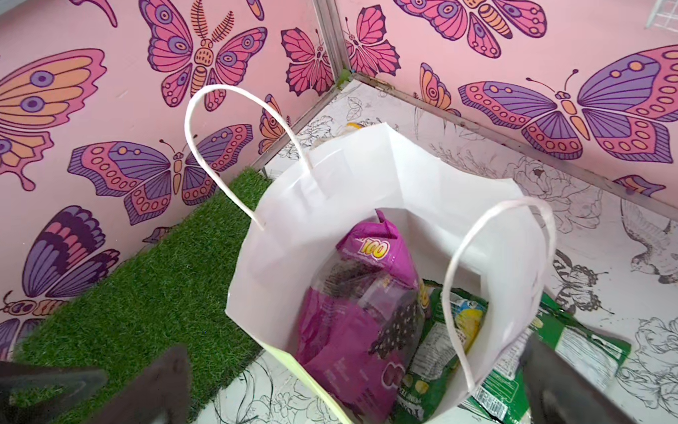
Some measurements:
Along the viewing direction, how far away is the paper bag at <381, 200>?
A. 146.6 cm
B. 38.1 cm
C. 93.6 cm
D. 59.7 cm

B

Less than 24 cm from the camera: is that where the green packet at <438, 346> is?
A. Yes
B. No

B

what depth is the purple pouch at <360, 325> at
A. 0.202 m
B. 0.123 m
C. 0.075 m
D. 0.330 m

D

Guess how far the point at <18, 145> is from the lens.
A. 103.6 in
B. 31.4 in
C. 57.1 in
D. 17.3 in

D

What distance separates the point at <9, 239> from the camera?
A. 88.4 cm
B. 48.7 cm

B

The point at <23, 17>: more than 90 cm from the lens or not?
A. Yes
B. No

B

